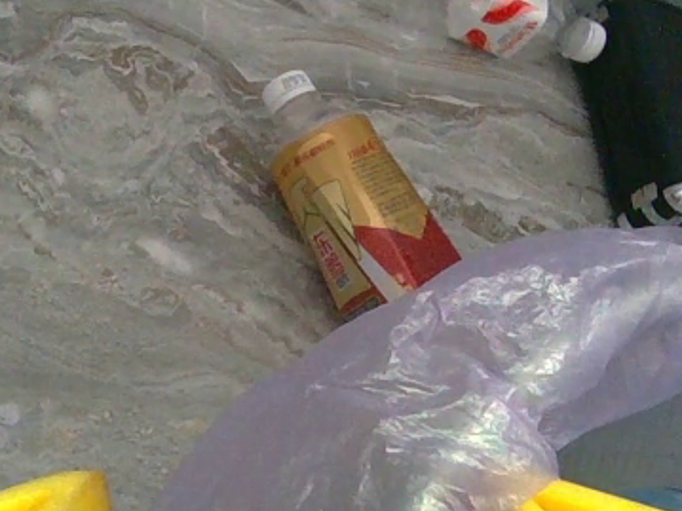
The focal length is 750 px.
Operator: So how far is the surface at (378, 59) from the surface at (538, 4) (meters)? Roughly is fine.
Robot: 0.13 meters
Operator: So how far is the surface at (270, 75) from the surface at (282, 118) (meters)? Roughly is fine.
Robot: 0.06 meters
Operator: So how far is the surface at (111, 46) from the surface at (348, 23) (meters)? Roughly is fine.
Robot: 0.18 meters
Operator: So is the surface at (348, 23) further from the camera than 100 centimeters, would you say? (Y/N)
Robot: N
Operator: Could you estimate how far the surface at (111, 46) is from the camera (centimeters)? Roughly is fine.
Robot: 43 centimeters
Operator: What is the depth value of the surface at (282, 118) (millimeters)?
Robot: 437 millimeters
